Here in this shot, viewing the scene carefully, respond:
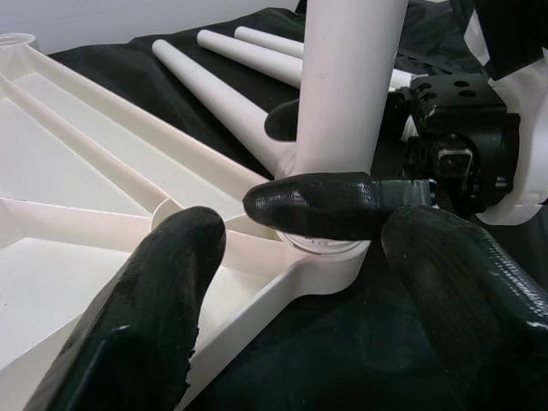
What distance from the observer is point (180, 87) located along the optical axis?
1.317 ft

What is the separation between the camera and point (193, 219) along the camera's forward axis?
90mm

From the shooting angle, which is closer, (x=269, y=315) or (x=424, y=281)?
(x=424, y=281)

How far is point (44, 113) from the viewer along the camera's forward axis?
31.0 centimetres

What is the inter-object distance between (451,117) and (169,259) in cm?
11.4

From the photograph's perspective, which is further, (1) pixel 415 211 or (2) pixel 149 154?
(2) pixel 149 154

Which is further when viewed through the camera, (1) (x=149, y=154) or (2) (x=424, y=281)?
(1) (x=149, y=154)

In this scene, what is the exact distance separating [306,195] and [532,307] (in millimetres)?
73

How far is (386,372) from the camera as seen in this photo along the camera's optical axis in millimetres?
163

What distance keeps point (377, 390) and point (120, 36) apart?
22.69 inches

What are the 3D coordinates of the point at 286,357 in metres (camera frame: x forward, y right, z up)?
(0.163, 0.003, -0.071)

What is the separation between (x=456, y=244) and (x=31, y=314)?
0.192m

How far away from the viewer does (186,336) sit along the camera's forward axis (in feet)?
0.231

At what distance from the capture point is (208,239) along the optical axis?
0.294 feet

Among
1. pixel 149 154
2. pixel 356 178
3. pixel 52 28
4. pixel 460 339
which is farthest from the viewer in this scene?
pixel 52 28

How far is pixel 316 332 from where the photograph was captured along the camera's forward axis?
0.570 ft

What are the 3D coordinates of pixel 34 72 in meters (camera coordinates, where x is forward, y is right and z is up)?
(0.399, -0.284, 0.154)

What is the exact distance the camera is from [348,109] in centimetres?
12.5

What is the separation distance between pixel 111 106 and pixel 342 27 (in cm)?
25.9

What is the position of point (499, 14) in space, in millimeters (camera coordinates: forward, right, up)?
(104, 66, 57)

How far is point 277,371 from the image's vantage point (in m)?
0.158

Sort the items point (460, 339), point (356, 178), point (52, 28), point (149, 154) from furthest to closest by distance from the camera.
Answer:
point (52, 28)
point (149, 154)
point (356, 178)
point (460, 339)

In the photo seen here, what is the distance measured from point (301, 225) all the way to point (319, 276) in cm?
5.3
